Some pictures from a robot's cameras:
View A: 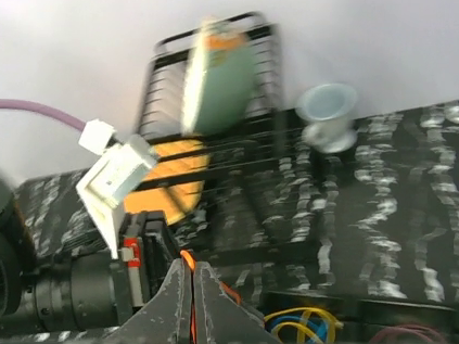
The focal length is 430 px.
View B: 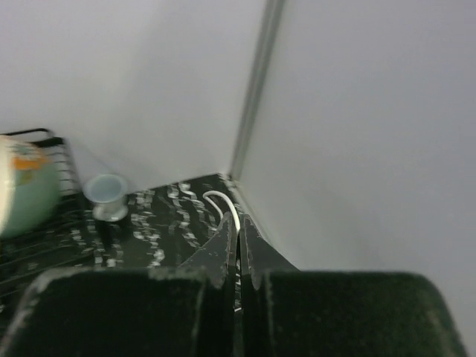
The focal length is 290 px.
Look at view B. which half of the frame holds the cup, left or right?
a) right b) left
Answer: b)
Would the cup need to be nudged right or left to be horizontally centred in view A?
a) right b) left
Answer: b)
